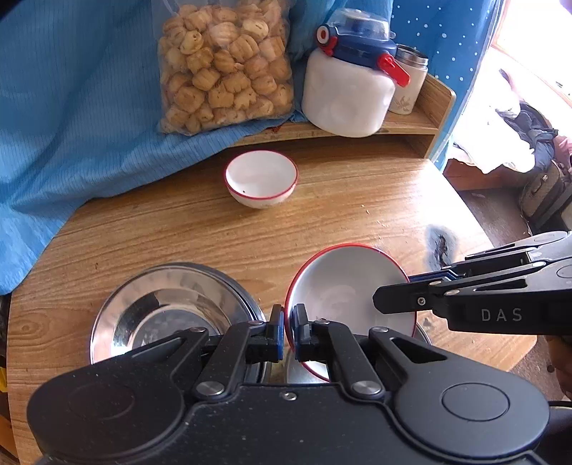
<question>Tell me the distance from the viewpoint to point [201, 201]. (in centimeters) No need to be exact.</question>
<answer>33</answer>
<question>In this picture, how far from the camera is point [186, 225]? (in centimeters) No need to be exact.</question>
<answer>30</answer>
<question>Tell me the distance between the camera and point [295, 298]. (in centimeters) No need to be exact.</question>
<answer>16</answer>
<question>Estimate the distance from the camera to point [192, 127]. (in centimeters) No need to be exact.</question>
<answer>28</answer>
<question>Say the depth of point [339, 52]. (in centimeters) No need to be exact.</question>
<answer>23</answer>
<question>Who's closer to the camera, point [438, 224] or point [71, 325]?</question>
<answer>point [71, 325]</answer>
